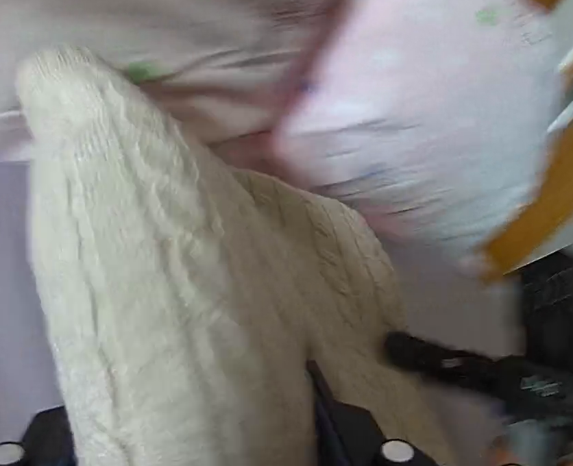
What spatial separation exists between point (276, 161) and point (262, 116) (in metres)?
0.048

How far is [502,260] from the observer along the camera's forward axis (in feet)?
5.564

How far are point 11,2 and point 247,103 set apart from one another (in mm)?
176

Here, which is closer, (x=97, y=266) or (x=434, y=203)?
(x=97, y=266)

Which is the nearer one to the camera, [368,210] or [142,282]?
[142,282]

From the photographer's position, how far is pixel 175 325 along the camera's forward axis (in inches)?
3.44

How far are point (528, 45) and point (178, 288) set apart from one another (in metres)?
0.508

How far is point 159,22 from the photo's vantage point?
201 mm

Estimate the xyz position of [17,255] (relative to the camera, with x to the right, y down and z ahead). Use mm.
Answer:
(-123, 9, 166)

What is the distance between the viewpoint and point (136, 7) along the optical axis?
0.610 ft

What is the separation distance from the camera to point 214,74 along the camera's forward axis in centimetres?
24.9

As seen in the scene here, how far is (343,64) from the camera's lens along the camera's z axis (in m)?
0.341

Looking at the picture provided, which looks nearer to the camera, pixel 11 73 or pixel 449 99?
pixel 11 73

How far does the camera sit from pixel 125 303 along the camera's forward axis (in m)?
0.089

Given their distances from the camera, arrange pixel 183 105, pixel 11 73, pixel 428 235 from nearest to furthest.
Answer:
pixel 11 73
pixel 183 105
pixel 428 235

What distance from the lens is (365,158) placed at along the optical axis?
37.6cm

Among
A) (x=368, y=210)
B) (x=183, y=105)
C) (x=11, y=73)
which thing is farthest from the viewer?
(x=368, y=210)

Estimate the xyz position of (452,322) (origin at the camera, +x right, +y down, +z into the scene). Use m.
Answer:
(0.200, 0.100, 0.466)

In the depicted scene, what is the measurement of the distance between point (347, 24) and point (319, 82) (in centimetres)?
5.9

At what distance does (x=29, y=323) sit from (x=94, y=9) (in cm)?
15.3

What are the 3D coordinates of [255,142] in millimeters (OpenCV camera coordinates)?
(-23, -71, 328)

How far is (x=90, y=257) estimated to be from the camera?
0.094 meters

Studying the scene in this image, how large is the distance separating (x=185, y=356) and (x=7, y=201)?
6.16 inches
